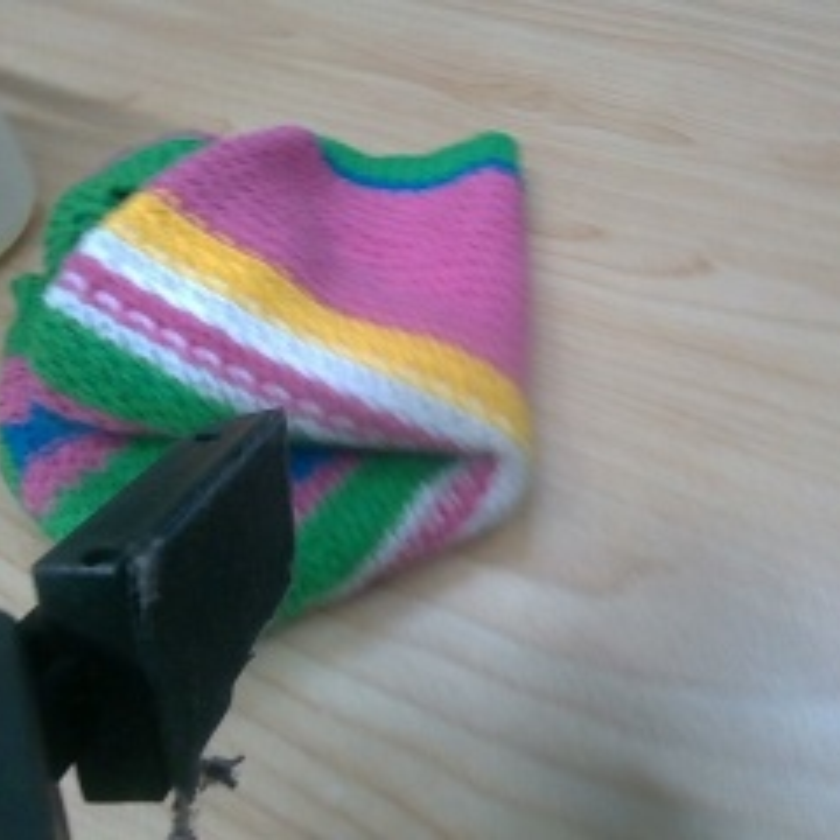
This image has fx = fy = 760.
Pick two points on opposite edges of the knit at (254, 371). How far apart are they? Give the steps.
True size ≈ 12.4 cm
Edge pixels: (1, 371), (526, 371)
Size in the image = 526 - 1 = 525 px
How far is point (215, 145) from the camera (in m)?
0.17
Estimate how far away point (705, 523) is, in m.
0.17
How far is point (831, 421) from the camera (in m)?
0.19
